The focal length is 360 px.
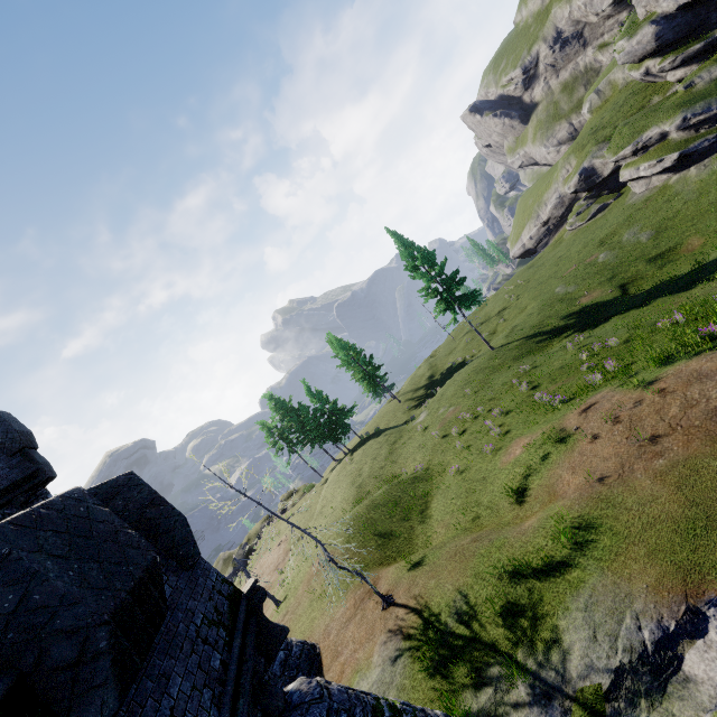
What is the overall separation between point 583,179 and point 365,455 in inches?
1735

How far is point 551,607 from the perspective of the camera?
9.35 m

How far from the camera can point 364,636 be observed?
516 inches

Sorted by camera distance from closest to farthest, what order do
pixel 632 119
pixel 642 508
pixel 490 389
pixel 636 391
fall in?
pixel 642 508
pixel 636 391
pixel 490 389
pixel 632 119

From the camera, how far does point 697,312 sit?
1692 centimetres

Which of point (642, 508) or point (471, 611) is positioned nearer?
point (642, 508)

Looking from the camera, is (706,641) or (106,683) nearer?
(106,683)

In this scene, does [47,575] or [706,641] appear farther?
[706,641]

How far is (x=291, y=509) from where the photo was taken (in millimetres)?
48656

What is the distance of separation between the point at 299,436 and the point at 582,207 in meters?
47.0

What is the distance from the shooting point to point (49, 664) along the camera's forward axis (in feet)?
9.82

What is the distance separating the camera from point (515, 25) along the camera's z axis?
2714 inches

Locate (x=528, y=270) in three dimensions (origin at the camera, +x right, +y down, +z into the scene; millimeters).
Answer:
(23080, -11959, 48750)

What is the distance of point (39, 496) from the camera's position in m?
13.0

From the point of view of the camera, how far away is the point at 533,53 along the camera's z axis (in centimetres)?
5978

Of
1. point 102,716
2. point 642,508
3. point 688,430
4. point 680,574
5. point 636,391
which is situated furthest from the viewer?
point 636,391

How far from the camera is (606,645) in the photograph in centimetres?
793

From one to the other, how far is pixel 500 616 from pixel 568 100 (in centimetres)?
7455

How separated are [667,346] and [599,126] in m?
43.7

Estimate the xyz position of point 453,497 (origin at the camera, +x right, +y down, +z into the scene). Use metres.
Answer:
(4.77, 7.02, 18.05)

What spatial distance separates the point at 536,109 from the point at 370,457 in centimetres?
6820

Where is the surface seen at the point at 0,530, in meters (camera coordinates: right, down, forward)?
(-3.02, 1.45, 3.03)

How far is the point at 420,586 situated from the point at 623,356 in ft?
48.3
